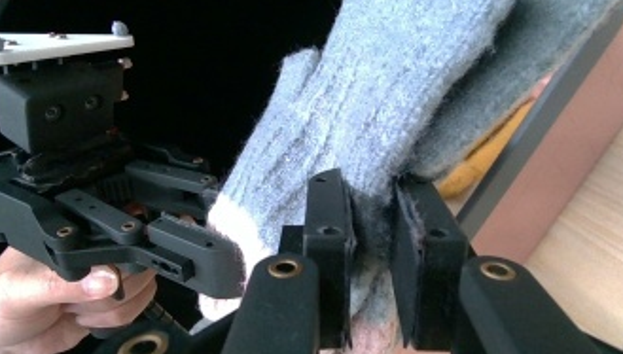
Relative to the camera, point (108, 127) sits at a depth of 219mm.
The distance from point (108, 127) to point (173, 264) is 103mm.
The estimated distance from point (449, 286) to point (226, 48) is 876mm.
In camera coordinates, point (69, 256) has a depth of 156mm.
